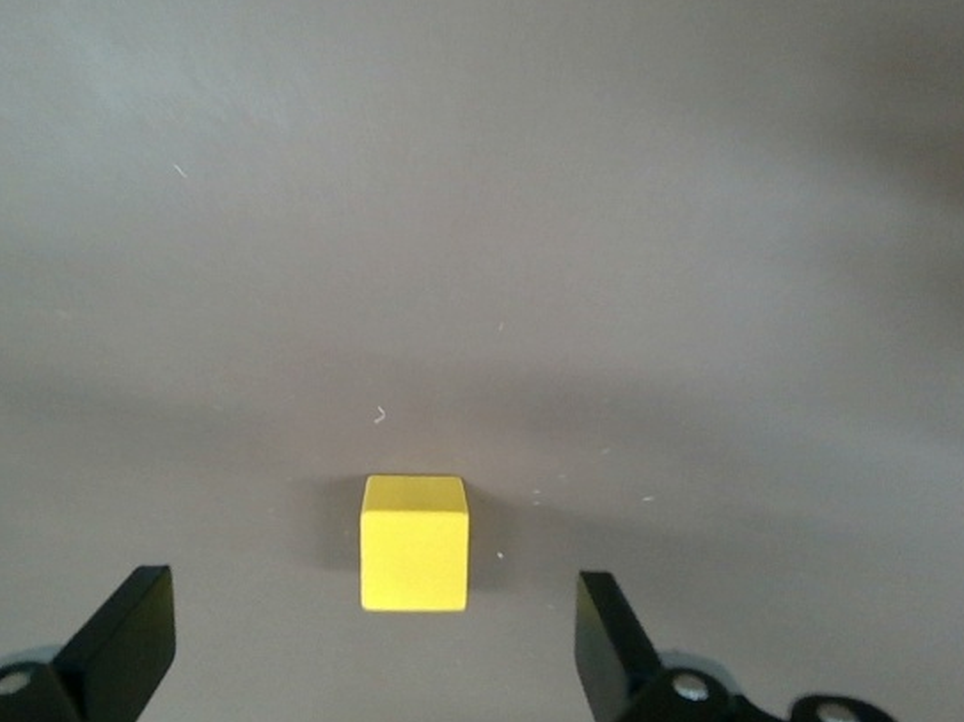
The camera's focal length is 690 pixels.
how far away is the yellow block from the camera in this shot
Tell me briefly.
Answer: 12.6 in or so.
How far left or right of the fingertips is the yellow block? Tell me briefly.
Answer: 0.3 in to the right or so.
